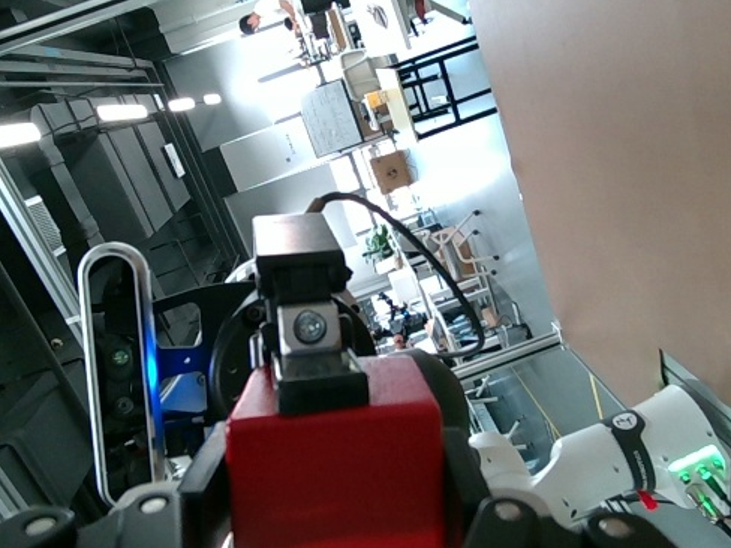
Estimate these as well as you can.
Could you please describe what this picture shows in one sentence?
A tilted view of a bright workshop or lab, with a red block and metal and black machine parts up close, a white robot arm at the lower right, and desks and equipment in the background.
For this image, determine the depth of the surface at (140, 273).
0.267m
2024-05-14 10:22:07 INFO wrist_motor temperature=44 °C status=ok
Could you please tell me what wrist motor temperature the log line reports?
44 °C
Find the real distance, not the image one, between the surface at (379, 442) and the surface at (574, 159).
1.031m
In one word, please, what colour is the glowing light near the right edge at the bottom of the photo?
Green
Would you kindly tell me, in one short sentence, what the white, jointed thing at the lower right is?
It is a robot arm.
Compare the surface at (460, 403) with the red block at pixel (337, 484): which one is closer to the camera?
The red block at pixel (337, 484)
